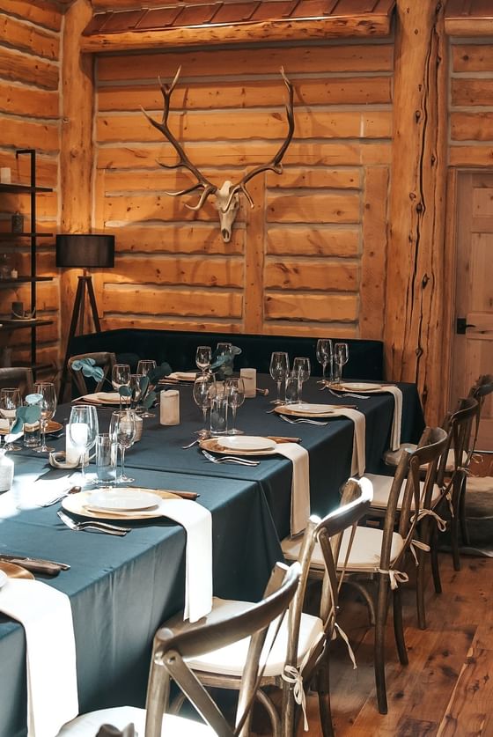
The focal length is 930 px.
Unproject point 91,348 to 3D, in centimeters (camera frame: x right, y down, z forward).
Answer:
(-120, -16, 720)

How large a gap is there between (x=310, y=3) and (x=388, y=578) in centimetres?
532

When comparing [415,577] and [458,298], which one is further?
[458,298]

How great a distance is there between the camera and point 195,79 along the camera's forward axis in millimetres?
7785

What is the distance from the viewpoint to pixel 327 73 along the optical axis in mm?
7402

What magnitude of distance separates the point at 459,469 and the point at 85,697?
114 inches

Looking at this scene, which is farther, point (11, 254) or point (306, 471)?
point (11, 254)

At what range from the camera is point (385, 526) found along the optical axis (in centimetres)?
322

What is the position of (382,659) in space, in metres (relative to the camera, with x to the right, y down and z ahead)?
(0.48, 1.02, 3.27)

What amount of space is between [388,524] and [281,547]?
39 cm

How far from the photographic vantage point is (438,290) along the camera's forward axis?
7250 millimetres

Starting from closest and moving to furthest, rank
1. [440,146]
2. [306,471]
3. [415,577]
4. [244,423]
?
1. [306,471]
2. [244,423]
3. [415,577]
4. [440,146]

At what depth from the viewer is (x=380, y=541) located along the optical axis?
3.52 meters

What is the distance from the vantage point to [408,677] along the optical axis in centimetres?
353

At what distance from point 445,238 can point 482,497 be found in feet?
7.86

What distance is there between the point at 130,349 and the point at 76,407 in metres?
4.94

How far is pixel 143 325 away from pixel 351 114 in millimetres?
2539

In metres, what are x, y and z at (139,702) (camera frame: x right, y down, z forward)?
(-0.26, 0.82, 2.30)

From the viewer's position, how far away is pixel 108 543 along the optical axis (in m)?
2.24

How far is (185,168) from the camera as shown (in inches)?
310

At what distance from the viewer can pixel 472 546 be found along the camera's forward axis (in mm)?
5195

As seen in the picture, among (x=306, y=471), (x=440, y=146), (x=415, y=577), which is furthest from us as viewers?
(x=440, y=146)

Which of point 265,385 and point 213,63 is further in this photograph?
point 213,63
